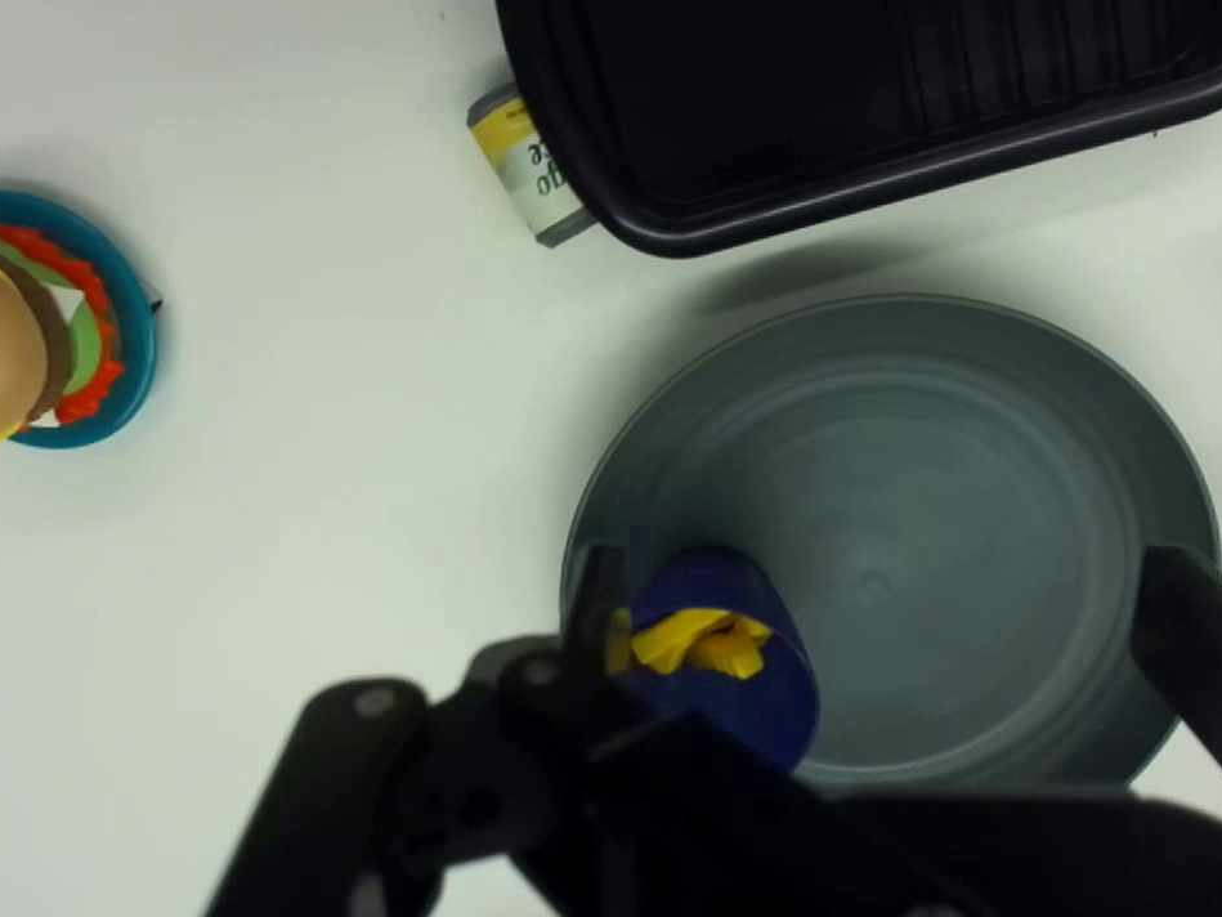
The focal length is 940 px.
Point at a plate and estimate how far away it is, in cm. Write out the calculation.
Position in the image: (936, 506)
Endpoints: (692, 361), (1170, 732)
Span in pixels = √((1170 − 692)² + (732 − 361)²) = 605 px
True span ≈ 23.7 cm
Distance from the camera = focal length × true span ÷ span in pixels = 940 × 23.7 ÷ 605 = 36.8 cm
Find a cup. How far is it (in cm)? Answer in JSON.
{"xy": [728, 581], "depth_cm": 34.4}
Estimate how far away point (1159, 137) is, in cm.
33.9
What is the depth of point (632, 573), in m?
0.38
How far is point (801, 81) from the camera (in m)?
0.33
